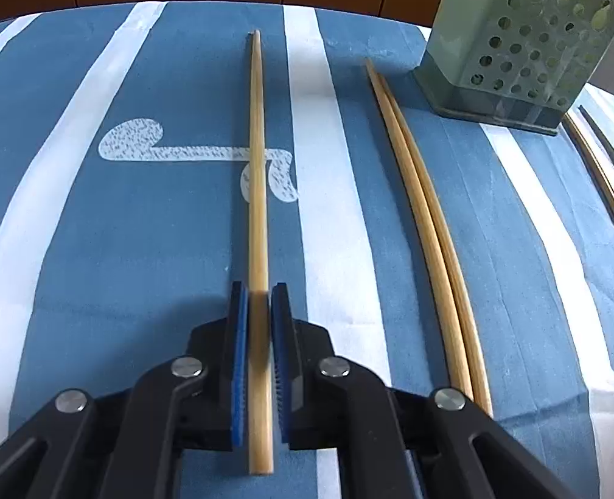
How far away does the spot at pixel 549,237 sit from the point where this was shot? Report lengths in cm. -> 18.5 centimeters
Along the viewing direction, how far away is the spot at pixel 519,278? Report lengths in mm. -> 165 millimeters
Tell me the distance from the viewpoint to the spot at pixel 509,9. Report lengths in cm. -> 16.0 centimeters
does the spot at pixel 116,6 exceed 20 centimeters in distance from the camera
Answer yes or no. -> Yes
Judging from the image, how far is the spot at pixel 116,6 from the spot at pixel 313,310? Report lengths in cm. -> 31.7 centimeters
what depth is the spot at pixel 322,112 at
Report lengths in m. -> 0.206 meters
